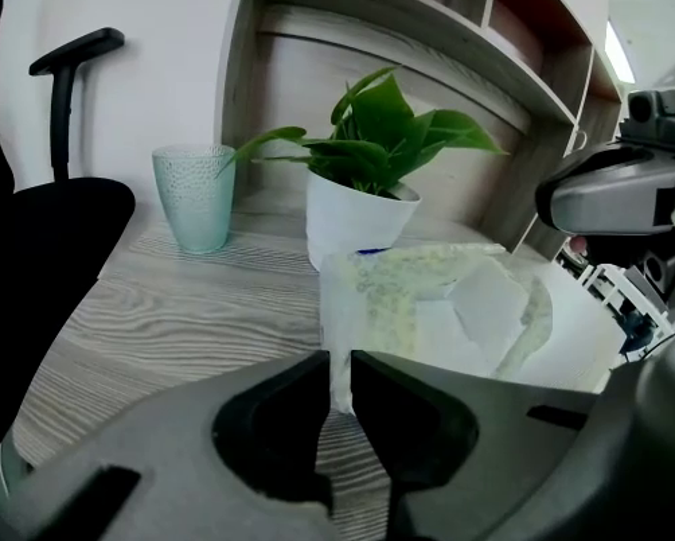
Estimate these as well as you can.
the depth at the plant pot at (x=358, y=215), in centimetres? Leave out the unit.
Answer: 14.8
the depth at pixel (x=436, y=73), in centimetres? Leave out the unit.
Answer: 24.8
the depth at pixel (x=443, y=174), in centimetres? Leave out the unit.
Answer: 39.4
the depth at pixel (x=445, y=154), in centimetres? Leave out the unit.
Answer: 36.4
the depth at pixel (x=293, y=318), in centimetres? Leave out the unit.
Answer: 16.3
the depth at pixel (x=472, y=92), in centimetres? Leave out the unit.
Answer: 26.7
